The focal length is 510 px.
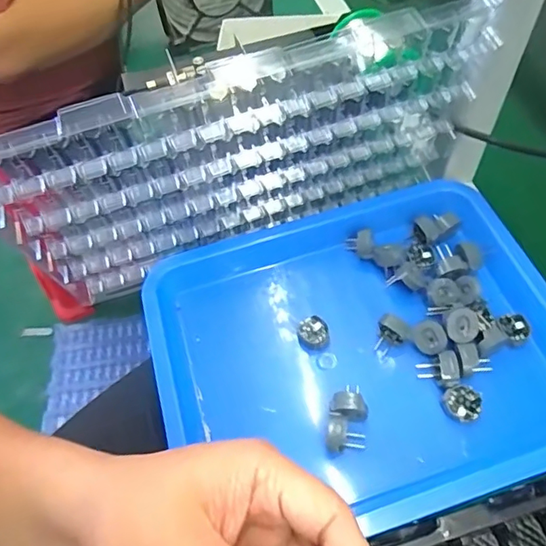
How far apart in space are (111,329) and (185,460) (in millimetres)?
883

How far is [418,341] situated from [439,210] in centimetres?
13.8

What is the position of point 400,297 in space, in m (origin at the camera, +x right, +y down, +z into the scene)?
(0.121, 0.023, 0.484)

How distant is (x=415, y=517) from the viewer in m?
0.348

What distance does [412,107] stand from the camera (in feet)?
1.276

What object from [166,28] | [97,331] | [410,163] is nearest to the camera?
[410,163]

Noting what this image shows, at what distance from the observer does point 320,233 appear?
0.487m

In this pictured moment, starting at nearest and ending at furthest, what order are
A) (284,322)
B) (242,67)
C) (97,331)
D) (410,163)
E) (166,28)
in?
(242,67), (410,163), (284,322), (166,28), (97,331)

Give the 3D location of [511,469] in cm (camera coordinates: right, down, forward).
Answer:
(16.4, 13.5, 35.9)

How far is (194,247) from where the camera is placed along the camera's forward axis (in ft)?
1.551

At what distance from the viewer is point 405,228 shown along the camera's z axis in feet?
1.620

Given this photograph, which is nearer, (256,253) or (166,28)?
(256,253)

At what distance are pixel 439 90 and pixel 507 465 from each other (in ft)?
0.914

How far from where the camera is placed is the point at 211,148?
0.360 m

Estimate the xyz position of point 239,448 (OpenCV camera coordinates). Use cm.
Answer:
(-1.5, 7.8, 23.4)

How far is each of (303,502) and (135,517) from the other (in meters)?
0.071

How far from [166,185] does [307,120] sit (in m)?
0.115

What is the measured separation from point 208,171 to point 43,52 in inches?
15.60

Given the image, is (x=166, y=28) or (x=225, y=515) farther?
(x=166, y=28)

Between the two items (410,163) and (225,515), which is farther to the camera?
(410,163)

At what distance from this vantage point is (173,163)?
1.179ft

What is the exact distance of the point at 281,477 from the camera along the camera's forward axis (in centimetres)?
22.0

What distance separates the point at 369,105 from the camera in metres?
0.379
